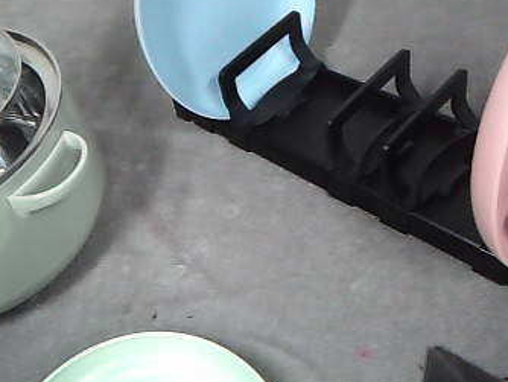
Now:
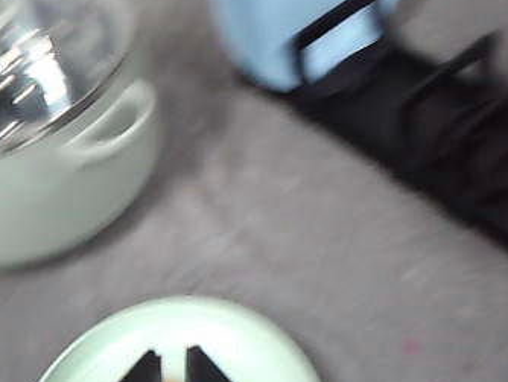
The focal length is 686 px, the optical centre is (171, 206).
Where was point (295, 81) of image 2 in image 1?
[230, 111]
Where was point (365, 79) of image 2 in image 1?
[295, 104]
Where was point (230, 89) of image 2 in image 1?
[167, 125]
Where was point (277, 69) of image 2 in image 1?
[211, 101]
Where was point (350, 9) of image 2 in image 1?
[272, 40]
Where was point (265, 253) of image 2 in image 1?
[218, 279]
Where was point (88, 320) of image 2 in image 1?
[52, 366]
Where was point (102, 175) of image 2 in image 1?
[51, 222]
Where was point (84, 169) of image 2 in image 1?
[32, 218]
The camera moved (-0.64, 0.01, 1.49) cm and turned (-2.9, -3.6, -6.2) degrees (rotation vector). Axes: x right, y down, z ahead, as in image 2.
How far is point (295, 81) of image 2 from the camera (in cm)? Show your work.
Match in image 1: (230, 111)
Lens distortion: small
Corrected for the turn = (230, 111) rotated by (2.9, 3.6, 6.2) degrees = (286, 84)
Shift in x = 286 - 295 = -9 px, too small to triangulate
Depth by eye ≈ 61.0 cm
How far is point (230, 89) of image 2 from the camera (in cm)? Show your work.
Match in image 1: (167, 125)
Lens distortion: small
Corrected for the turn = (167, 125) rotated by (2.9, 3.6, 6.2) degrees = (221, 92)
Shift in x = 221 - 230 = -9 px, too small to triangulate
Depth by eye ≈ 66.9 cm
